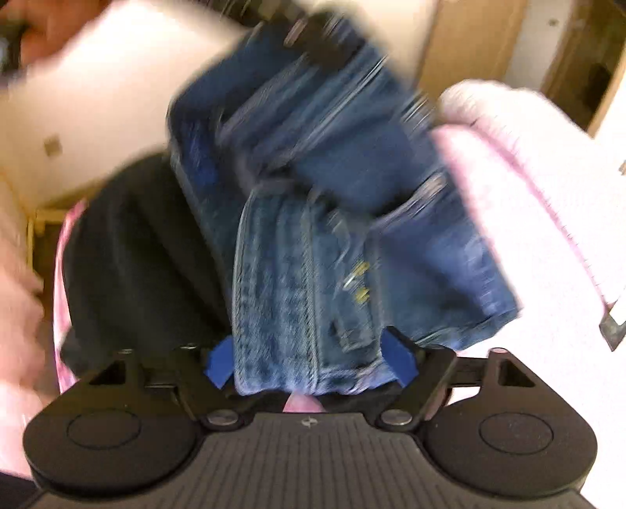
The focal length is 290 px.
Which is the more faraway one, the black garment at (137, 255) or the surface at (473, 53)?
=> From the camera's viewpoint, the farther of the black garment at (137, 255) and the surface at (473, 53) is the surface at (473, 53).
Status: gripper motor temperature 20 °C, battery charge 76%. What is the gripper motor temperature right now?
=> 20 °C
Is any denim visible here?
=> Yes, there is a blue denim item in the middle of the view.
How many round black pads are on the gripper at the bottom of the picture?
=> There are two round black pads, one on each side.
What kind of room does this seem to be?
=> It looks like a bedroom, with a bed covered in pink and white bedding.
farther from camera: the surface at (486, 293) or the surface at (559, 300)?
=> Of the surface at (486, 293) and the surface at (559, 300), the more distant from the viewpoint is the surface at (559, 300).
